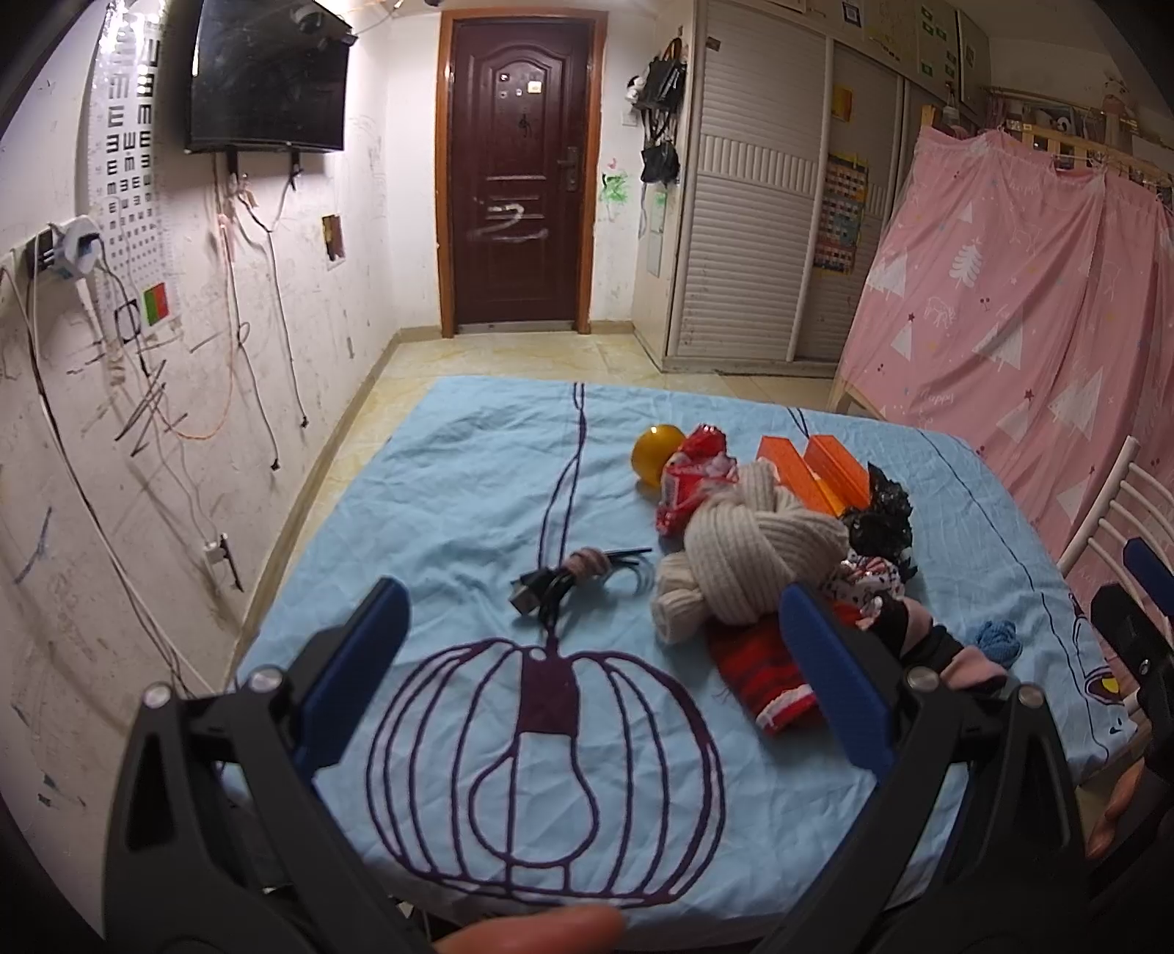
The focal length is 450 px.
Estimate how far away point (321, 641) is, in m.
0.08
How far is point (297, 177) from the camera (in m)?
1.01
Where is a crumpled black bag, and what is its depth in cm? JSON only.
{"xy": [885, 518], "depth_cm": 22.2}
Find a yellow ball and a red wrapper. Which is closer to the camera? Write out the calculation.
Yellow ball: pixel (654, 452), depth ~ 28.0 cm
Red wrapper: pixel (694, 478), depth ~ 22.3 cm
Comparison: 22.3 < 28.0
Closer: red wrapper
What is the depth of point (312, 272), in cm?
126.0
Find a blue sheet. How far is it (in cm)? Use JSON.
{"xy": [456, 470], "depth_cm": 29.6}
